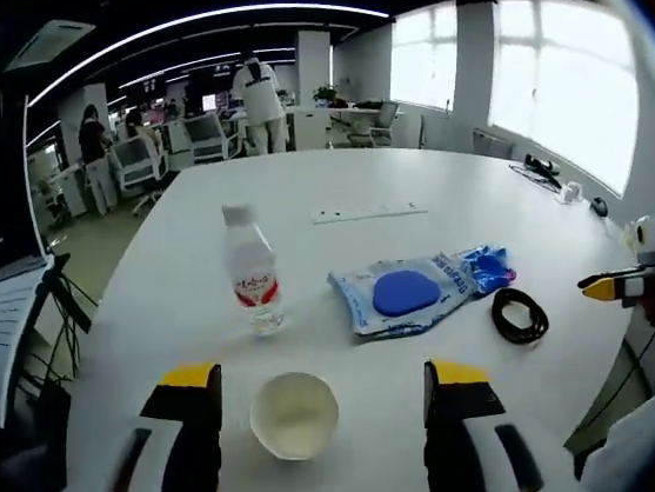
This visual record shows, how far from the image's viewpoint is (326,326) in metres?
0.311

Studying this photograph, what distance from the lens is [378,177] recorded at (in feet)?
2.475

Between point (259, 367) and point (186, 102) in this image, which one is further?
point (186, 102)

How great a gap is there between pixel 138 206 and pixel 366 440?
308.9 centimetres

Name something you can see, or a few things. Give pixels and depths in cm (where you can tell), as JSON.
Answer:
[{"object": "coiled cable", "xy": [520, 314]}, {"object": "cup", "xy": [294, 414]}, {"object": "table", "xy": [409, 175], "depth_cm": 78.6}, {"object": "bottle", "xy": [253, 270], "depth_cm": 23.0}, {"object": "packet", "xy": [415, 290], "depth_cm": 34.8}]

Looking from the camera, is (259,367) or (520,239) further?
(520,239)

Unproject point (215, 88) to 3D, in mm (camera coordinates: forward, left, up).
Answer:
(2462, 1403, 2020)

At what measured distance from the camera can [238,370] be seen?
25.3cm

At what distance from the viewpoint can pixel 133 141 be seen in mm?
1774

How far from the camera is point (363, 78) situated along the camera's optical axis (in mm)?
4731

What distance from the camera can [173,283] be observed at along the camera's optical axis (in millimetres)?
366

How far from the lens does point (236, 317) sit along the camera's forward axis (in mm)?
319

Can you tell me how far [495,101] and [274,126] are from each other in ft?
8.539

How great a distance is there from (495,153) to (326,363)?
251.4 cm

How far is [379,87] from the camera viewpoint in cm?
432.5

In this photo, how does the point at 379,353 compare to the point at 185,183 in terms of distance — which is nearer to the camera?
the point at 379,353

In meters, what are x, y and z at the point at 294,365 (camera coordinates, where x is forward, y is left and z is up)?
(0.264, 0.038, -0.139)

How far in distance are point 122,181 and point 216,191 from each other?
7.725ft
